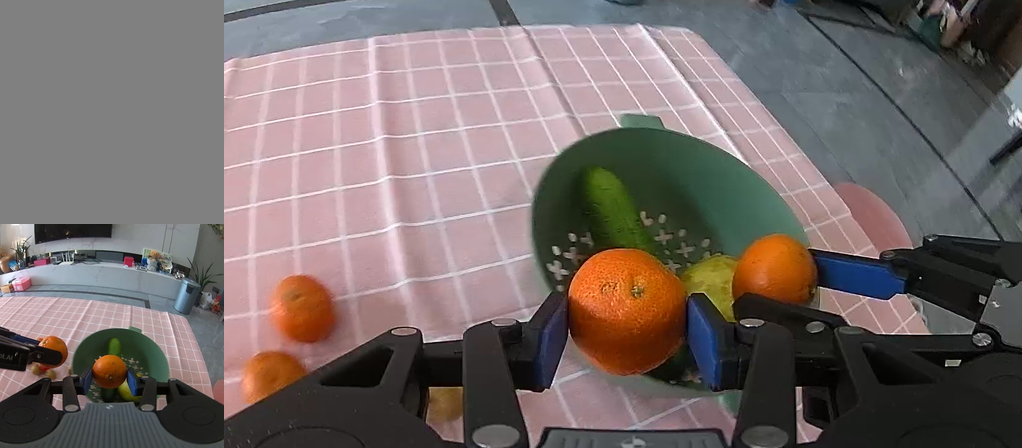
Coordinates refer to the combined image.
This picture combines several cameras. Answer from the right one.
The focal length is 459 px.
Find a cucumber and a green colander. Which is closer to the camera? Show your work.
Cucumber: at (615, 208), depth ≈ 29.4 cm
Green colander: at (692, 164), depth ≈ 34.1 cm
Depths: 29.4 < 34.1
Closer to the camera: cucumber
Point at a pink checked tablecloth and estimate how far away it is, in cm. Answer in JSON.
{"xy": [385, 152], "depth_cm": 32.7}
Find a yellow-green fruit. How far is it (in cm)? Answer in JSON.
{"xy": [714, 276], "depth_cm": 28.4}
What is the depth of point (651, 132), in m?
0.324
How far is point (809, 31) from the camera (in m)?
1.975
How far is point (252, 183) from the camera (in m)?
0.266
